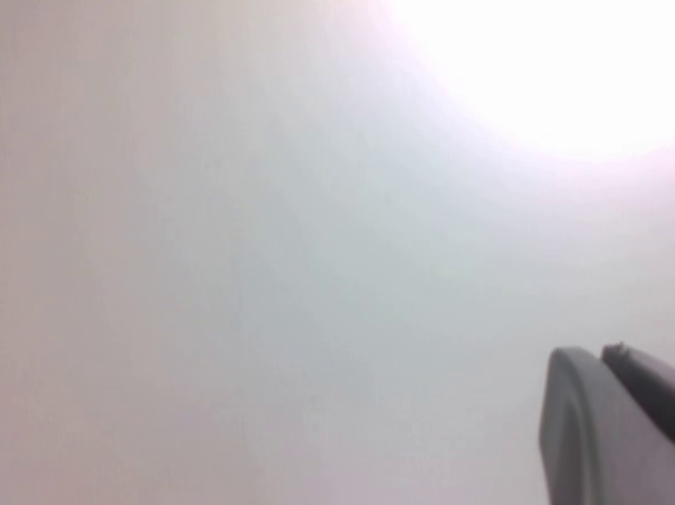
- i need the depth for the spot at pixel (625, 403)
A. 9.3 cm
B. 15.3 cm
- A
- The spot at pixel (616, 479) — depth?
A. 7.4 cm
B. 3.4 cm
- A
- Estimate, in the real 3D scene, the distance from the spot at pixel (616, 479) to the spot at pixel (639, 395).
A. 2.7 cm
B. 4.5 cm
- A
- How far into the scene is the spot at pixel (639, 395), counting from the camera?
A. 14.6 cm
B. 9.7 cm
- B
